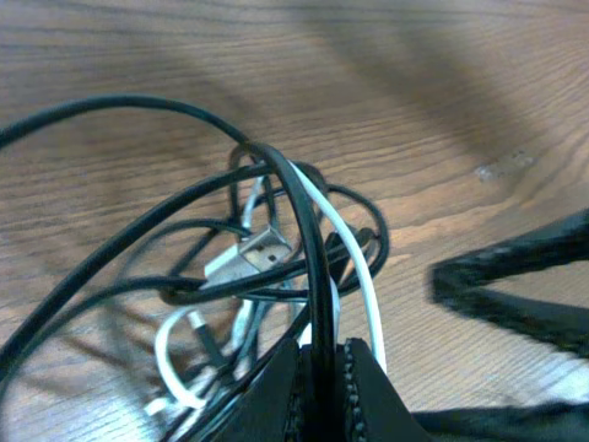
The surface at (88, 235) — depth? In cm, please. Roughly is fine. 23 cm
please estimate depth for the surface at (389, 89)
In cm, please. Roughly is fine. 33 cm
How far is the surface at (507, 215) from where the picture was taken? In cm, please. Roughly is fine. 36 cm
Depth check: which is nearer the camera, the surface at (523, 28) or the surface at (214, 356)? the surface at (214, 356)
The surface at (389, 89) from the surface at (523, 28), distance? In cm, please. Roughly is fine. 21 cm
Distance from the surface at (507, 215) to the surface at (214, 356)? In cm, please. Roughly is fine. 28 cm
